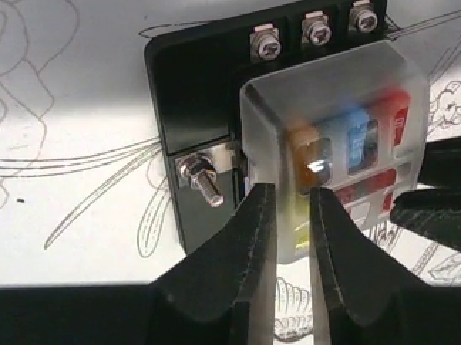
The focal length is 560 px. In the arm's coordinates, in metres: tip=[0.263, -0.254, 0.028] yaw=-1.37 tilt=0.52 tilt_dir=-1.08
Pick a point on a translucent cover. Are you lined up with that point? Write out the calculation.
Translucent cover: pixel (335, 121)
Spot straight below the gripper: (251, 160)
Gap right in the picture ~ 0.019 m
Gap up in the picture ~ 0.018 m
Picture right, in the arm's axes = (cos(yaw), sin(yaw)) = (cos(-1.37), sin(-1.37)) = (0.199, -0.980)
Picture up, in the arm's axes = (-sin(yaw), cos(yaw)) = (0.980, 0.199)
Move = gap right * picture right + gap up * picture up = 0.019 * (0.199, -0.980) + 0.018 * (0.980, 0.199) = (0.021, -0.015) m
Target = tip + move = (0.263, -0.254) + (0.021, -0.015) = (0.284, -0.269) m
Distance to move = sqrt(0.021**2 + (-0.015)**2) = 0.026 m
Lined up (within 0.02 m)? 0.026 >= 0.02, so no
